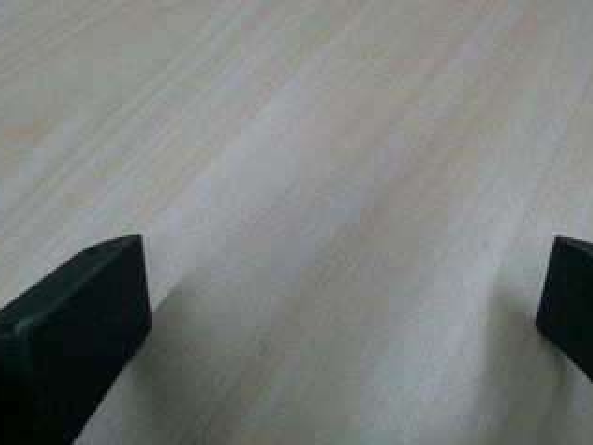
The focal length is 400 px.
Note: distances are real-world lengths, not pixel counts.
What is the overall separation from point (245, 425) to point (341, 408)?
2.2cm

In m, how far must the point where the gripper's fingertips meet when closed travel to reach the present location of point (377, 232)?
0.011

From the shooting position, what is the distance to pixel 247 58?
141mm

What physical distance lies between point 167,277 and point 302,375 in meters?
0.043

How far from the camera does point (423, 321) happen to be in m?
0.099

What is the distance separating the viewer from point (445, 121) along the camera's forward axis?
0.126m

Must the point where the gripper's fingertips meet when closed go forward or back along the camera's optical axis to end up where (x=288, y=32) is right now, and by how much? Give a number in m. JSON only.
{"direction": "forward", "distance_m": 0.034}

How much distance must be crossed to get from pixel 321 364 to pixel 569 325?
53 mm

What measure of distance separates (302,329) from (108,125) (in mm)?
89

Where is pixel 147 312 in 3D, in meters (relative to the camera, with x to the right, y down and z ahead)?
(-0.032, 0.019, 0.087)

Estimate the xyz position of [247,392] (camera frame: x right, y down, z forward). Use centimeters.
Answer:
(-1.1, 3.9, 9.3)

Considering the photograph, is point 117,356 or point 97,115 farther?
point 97,115

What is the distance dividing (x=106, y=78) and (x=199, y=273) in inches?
3.17

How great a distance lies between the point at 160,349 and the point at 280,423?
0.034 metres

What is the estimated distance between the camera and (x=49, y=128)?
0.425ft

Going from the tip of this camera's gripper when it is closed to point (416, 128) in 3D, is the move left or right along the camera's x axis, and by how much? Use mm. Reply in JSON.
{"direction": "right", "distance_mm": 25}

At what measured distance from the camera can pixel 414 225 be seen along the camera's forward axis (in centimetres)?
11.1

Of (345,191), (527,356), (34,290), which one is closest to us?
(34,290)

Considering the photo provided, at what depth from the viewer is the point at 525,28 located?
0.475 ft

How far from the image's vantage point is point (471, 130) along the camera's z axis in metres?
0.124

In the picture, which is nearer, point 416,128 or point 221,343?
point 221,343

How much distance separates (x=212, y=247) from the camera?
4.31 inches

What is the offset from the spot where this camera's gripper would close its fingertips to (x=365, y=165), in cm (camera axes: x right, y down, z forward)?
(0.8, -2.4, 0.7)

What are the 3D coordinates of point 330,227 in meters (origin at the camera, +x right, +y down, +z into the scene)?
(0.010, 0.001, 0.111)

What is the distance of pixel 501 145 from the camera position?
12.2 cm

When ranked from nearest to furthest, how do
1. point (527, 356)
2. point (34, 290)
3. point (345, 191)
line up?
1. point (34, 290)
2. point (527, 356)
3. point (345, 191)
